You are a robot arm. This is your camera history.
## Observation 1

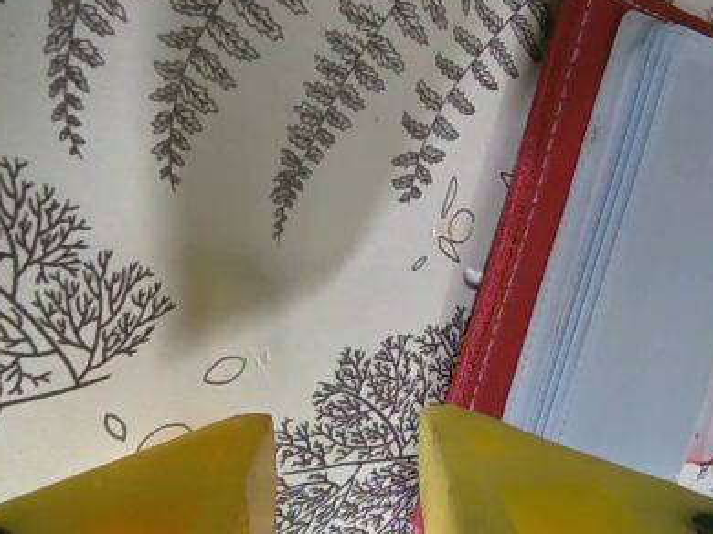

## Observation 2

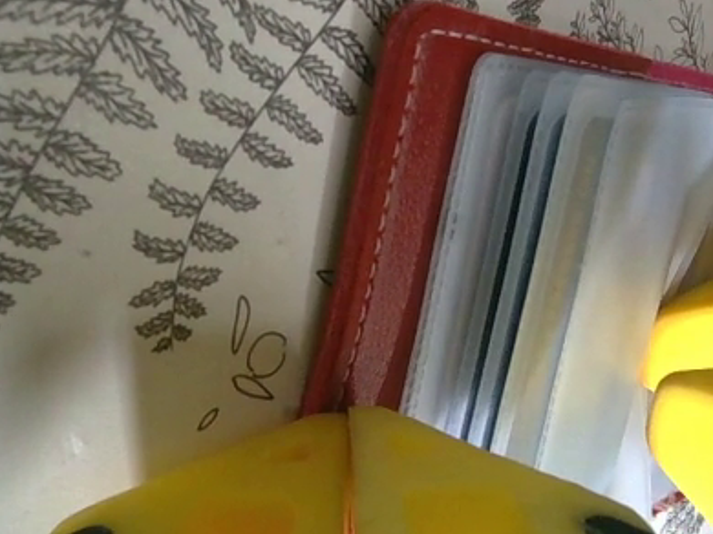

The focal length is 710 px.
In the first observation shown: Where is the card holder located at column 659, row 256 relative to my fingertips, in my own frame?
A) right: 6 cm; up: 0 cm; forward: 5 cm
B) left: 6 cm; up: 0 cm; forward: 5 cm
A
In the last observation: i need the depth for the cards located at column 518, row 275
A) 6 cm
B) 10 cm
B
